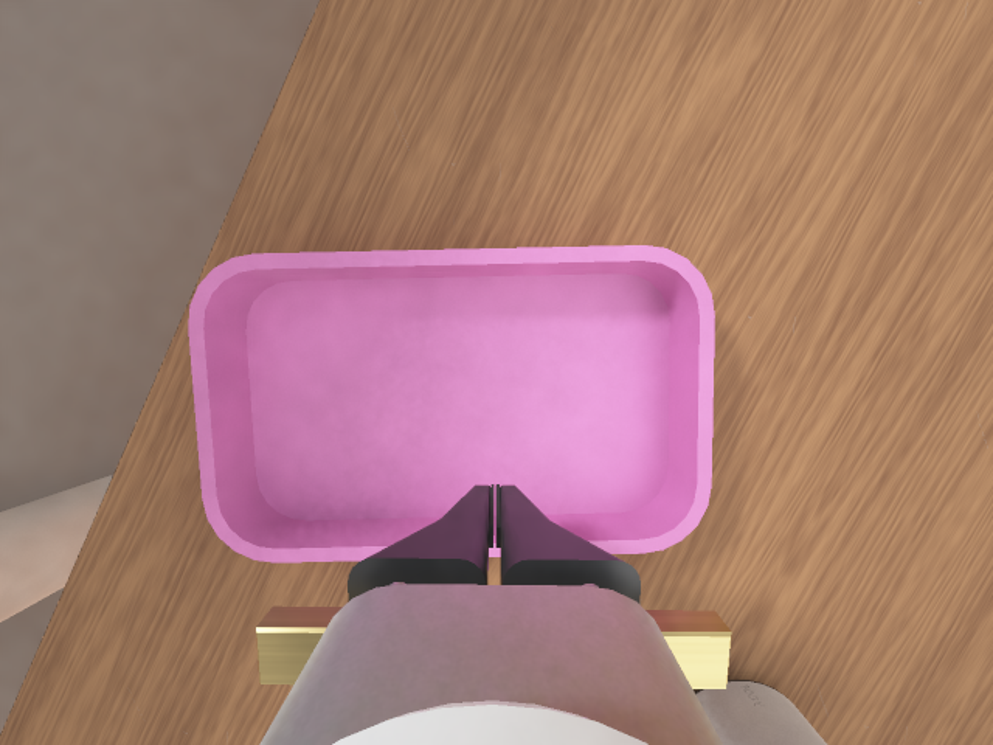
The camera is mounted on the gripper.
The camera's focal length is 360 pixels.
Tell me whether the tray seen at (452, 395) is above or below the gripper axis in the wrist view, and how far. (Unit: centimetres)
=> That's 2.9 centimetres up, gripper frame.
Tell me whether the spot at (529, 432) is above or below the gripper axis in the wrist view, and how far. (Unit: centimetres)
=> That's 1.1 centimetres up, gripper frame.
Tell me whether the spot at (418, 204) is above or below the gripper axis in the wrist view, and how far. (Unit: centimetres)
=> That's 11.8 centimetres up, gripper frame.
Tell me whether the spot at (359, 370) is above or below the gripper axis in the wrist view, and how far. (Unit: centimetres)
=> That's 4.1 centimetres up, gripper frame.
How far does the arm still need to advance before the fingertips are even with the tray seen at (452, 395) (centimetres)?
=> 4.2 centimetres forward.
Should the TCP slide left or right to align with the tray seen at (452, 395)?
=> Easy: left.
